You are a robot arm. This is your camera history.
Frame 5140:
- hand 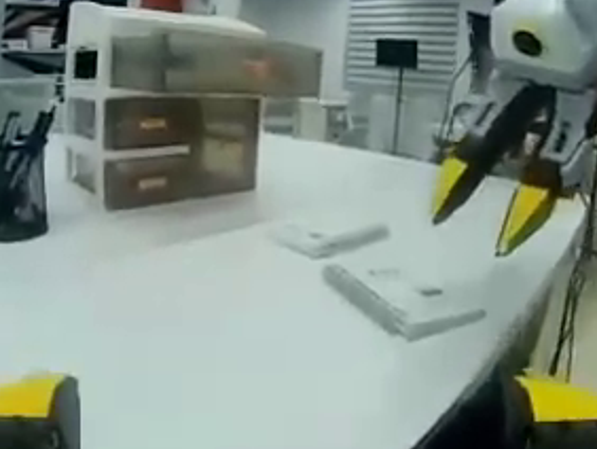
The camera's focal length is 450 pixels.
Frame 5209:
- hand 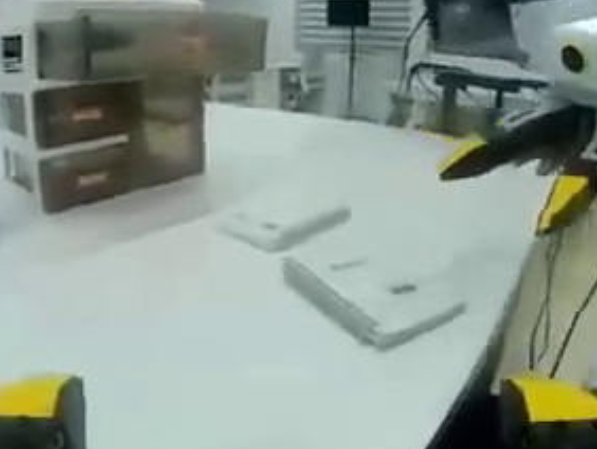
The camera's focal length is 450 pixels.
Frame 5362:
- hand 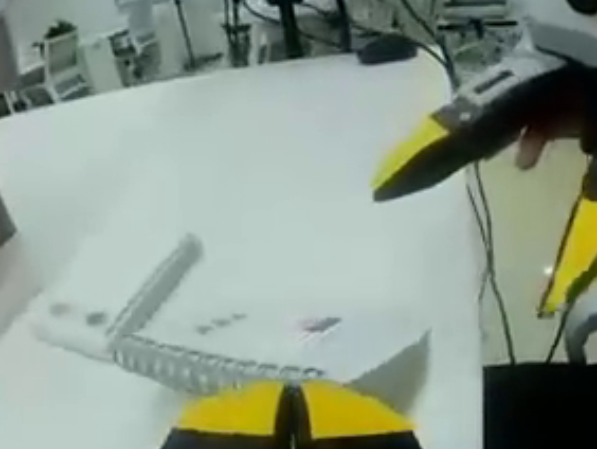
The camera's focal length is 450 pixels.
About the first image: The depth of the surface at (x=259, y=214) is 0.54 m.
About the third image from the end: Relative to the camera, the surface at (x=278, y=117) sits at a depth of 4.22 m.
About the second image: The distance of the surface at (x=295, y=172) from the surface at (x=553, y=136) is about 0.36 m.
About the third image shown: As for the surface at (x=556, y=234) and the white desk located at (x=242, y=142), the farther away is the surface at (x=556, y=234).
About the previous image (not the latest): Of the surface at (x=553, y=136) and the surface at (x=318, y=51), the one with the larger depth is the surface at (x=318, y=51).
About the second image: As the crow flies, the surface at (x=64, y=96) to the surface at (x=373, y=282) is 0.34 m.
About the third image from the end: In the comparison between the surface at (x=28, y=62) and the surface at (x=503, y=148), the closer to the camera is the surface at (x=503, y=148).
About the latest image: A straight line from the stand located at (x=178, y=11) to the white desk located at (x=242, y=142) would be 4.85 m long.
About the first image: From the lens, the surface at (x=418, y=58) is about 4.92 m away.
